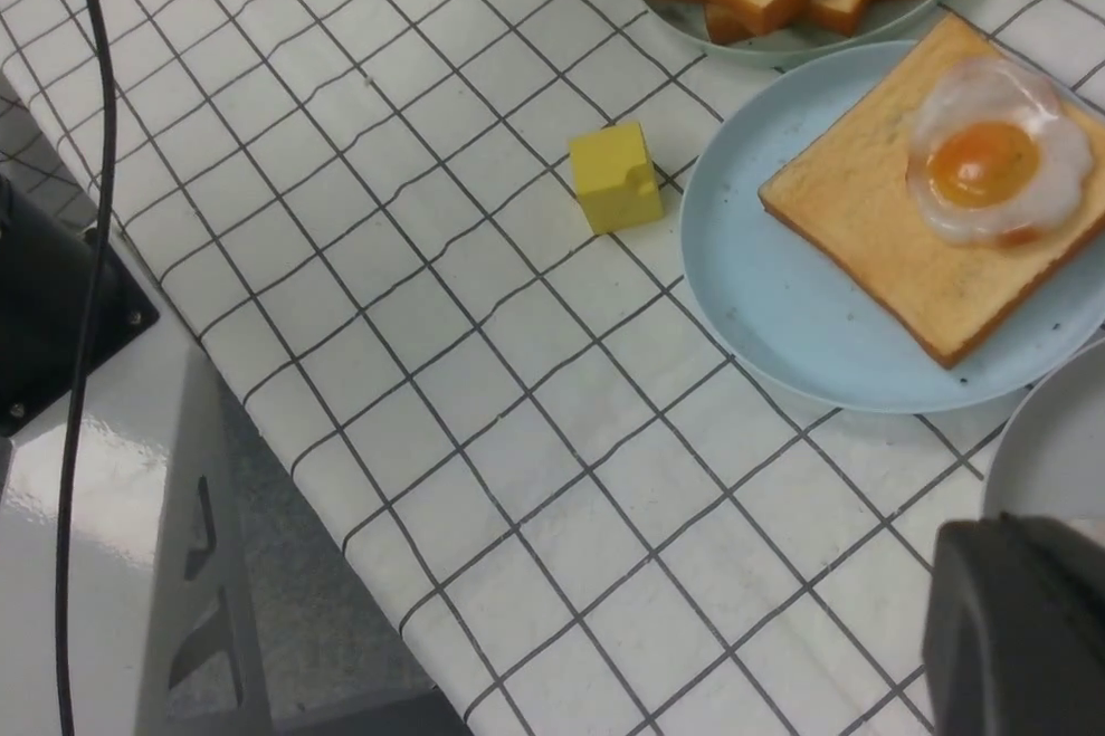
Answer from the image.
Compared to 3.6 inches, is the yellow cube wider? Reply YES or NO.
NO.
